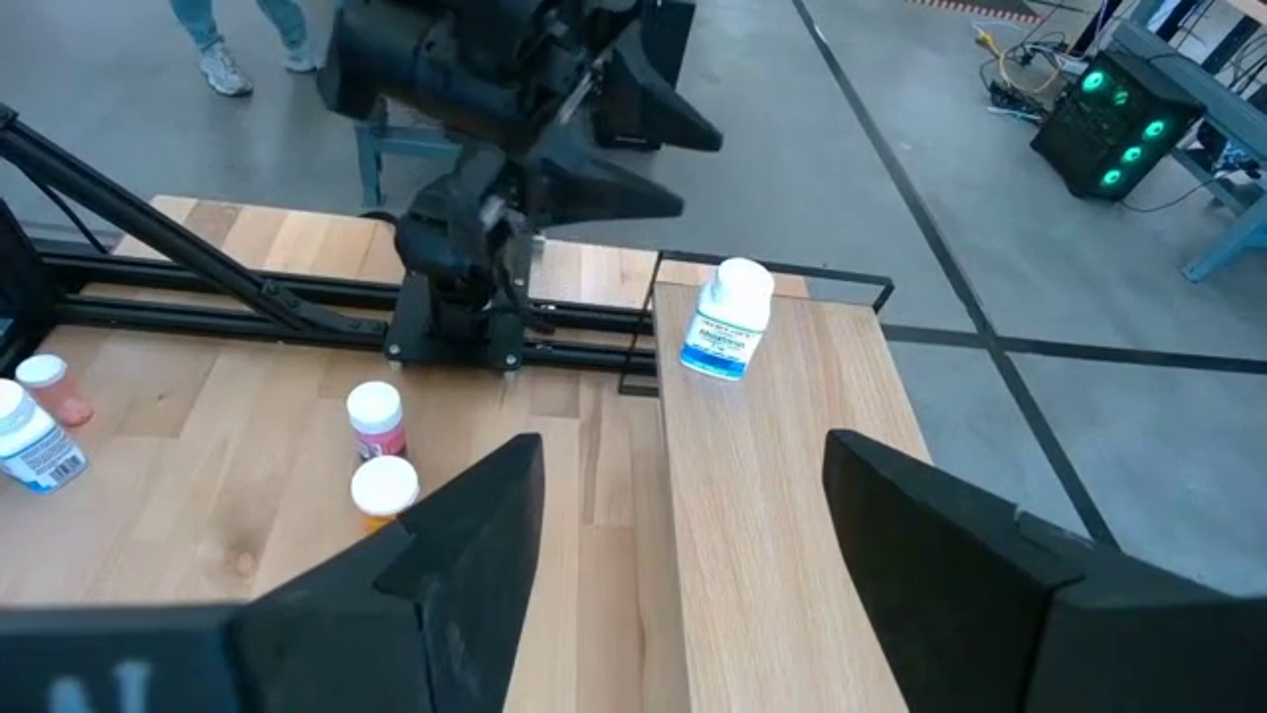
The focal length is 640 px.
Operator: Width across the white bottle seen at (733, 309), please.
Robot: 1.9 inches
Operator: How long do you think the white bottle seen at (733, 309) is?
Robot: 3.5 inches
